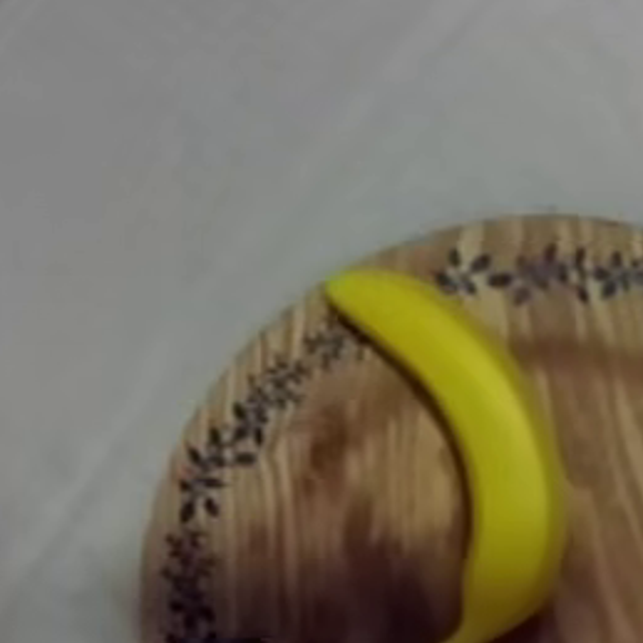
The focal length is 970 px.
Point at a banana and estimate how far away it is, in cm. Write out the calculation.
Pixel: (420, 328)
Endpoints: (415, 280), (515, 623)
Size in the image = √((515 - 415)² + (623 - 280)²) = 357 px
Real size ≈ 14.0 cm
Distance = focal length · real size / size in the image = 970 · 14.0 / 357 = 38.0 cm
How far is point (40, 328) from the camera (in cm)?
41.9
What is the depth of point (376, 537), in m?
0.382
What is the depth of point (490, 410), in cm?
36.4
